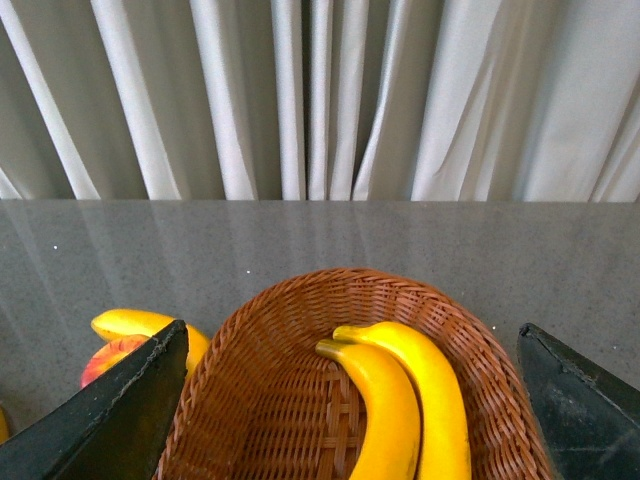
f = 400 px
Q1. Camera view: the red apple at pixel [118, 347] left or right of the gripper? Tell me briefly.
A1. Left!

Q2. Robot self-check: advance 40cm in gripper direction; still short of the red apple at pixel [118, 347]? Return a boolean.
A2. false

Q3. To aim at the red apple at pixel [118, 347], must I shift up or down in what my camera sees? Answer in a sentence.
A3. It has to go down to point at the red apple at pixel [118, 347].

